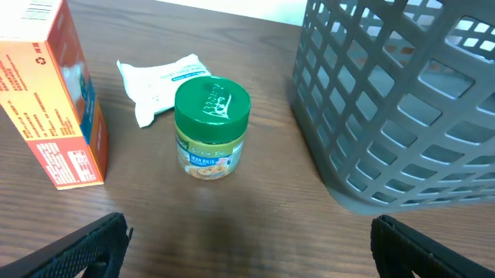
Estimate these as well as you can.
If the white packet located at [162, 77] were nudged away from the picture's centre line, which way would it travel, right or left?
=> Left
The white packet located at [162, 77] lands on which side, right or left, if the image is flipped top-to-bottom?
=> Left
